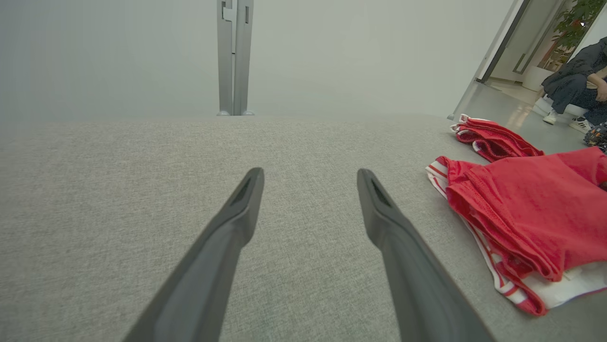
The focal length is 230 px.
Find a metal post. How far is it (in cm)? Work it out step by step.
Pixel: (234, 57)
Endpoints: (218, 57), (249, 57)
Span in the image = 249 - 218 = 31 px
Physical span ≈ 7.6 cm
Distance = focal length · physical span / span in the image = 230 · 7.6 / 31 = 56.4 cm
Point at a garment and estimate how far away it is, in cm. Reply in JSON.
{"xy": [526, 209], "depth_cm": 21.9}
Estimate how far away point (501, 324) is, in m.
0.165
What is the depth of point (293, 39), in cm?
60.4
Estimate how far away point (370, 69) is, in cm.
75.3
